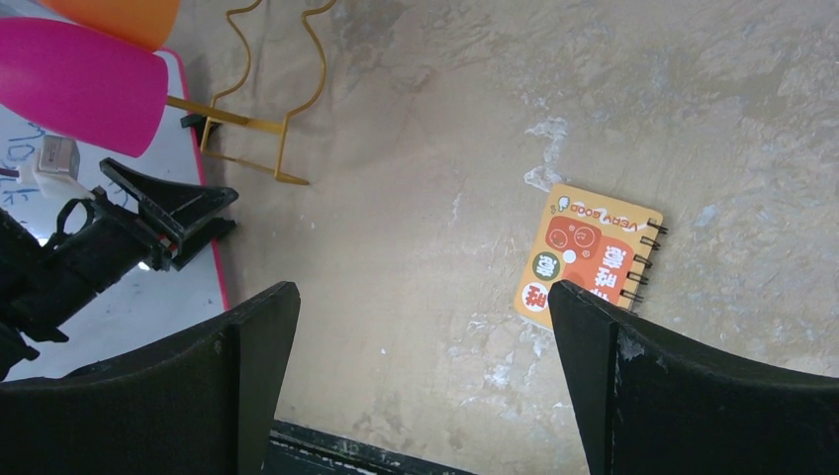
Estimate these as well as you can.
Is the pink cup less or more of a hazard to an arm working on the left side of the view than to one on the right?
more
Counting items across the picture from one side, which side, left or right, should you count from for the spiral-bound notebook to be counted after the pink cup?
left
